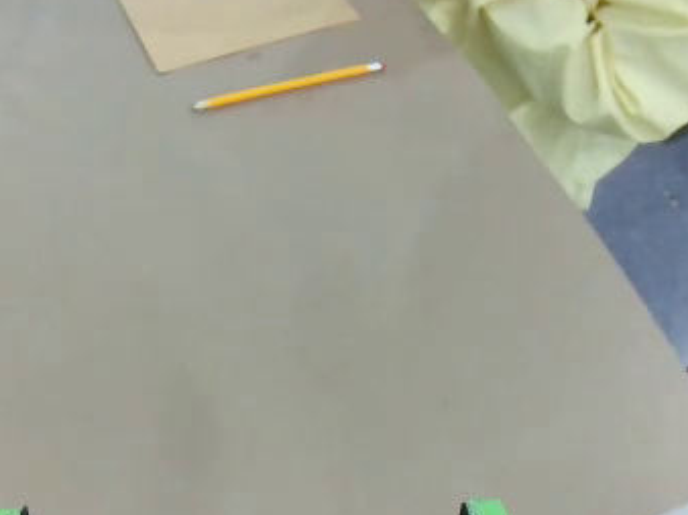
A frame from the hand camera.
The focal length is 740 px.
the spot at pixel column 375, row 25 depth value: 701mm
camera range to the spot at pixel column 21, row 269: 516mm
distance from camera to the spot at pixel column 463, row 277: 573mm
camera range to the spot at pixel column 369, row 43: 687mm
